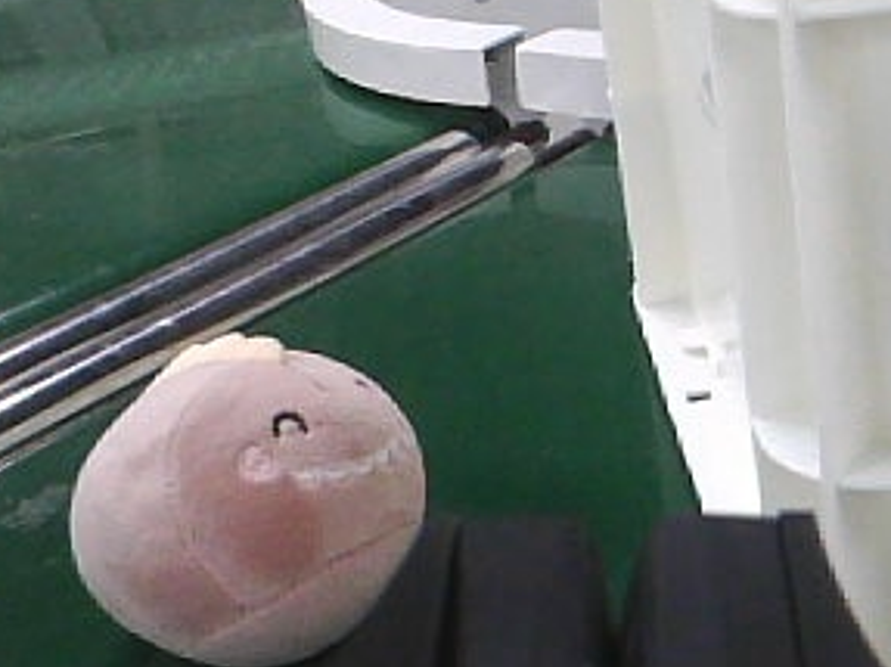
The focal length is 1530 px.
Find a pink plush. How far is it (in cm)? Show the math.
Pixel: (249, 504)
Endpoints: (147, 641), (352, 368)
Apparent size = √((352 − 147)² + (641 − 368)²) = 341 px
Actual size ≈ 8.0 cm
Distance from the camera = focal length × actual size / apparent size = 1530 × 8.0 / 341 = 35.9 cm
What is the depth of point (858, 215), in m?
0.272
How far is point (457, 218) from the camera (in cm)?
67.2
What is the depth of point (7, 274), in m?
0.677
